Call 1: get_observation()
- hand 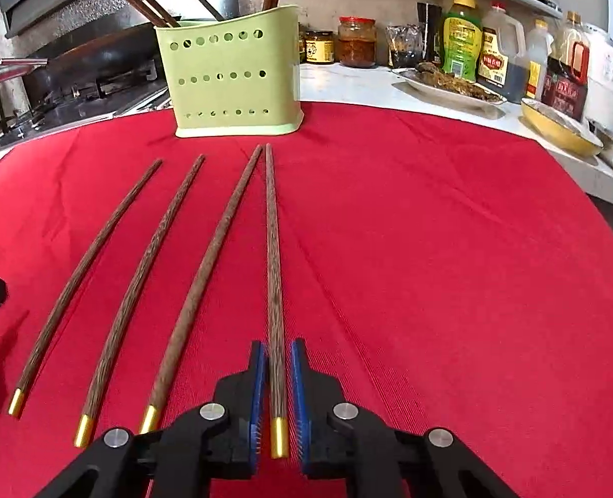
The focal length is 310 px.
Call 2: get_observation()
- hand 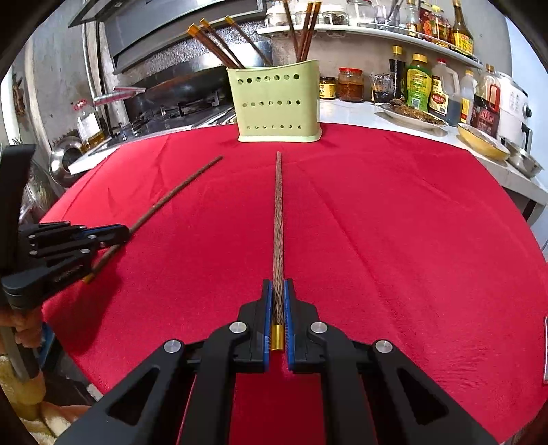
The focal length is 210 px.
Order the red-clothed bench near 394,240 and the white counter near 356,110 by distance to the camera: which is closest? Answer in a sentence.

Depth-wise, of the red-clothed bench near 394,240 and the white counter near 356,110, the nearer is the red-clothed bench.

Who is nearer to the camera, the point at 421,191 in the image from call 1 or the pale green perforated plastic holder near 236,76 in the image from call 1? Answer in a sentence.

The point at 421,191 in the image from call 1 and the pale green perforated plastic holder near 236,76 in the image from call 1 differ in depth, and the closer of them is the point at 421,191 in the image from call 1.

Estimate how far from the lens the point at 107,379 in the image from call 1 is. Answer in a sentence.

The distance between the lens and the point at 107,379 in the image from call 1 is 11.4 centimeters.

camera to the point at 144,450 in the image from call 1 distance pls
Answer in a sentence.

The point at 144,450 in the image from call 1 has a depth from the camera of 5.9 centimeters.

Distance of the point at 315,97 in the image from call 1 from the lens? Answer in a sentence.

Relative to the camera, the point at 315,97 in the image from call 1 sits at a depth of 42.9 centimeters.

